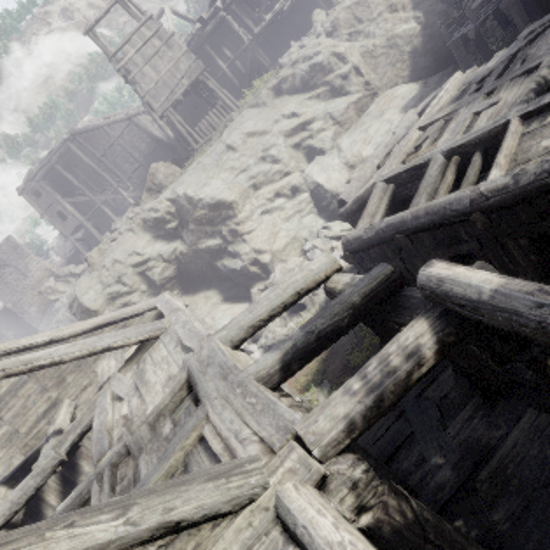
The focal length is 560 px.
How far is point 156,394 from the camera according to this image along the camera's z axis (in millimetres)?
9607

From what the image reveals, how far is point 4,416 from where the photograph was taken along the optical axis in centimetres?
1688

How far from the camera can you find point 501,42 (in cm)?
2615

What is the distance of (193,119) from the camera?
43.3m

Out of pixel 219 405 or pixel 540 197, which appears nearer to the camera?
pixel 219 405

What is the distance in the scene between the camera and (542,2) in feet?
71.5

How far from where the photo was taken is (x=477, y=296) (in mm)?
4439

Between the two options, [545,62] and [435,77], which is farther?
[435,77]

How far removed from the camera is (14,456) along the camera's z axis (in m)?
16.3

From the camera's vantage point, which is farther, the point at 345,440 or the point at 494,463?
the point at 494,463

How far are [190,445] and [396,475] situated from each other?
2.87 metres

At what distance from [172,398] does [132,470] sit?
1.29m

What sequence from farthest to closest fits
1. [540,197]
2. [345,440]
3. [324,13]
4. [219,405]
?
[324,13] > [540,197] > [219,405] > [345,440]

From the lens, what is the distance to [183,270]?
27325 mm

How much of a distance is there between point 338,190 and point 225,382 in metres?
18.1

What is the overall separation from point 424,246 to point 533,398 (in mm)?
5668

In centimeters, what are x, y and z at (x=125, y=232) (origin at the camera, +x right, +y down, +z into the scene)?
(-745, -197, 2890)

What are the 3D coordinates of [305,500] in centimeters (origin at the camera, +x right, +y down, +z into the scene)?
(24, 177, 419)

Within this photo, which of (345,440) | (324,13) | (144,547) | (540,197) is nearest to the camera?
(144,547)

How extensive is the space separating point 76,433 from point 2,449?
541cm

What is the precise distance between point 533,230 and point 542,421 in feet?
13.8

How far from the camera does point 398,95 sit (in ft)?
89.9

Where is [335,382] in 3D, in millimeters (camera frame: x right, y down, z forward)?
(1799, 3240, 16228)
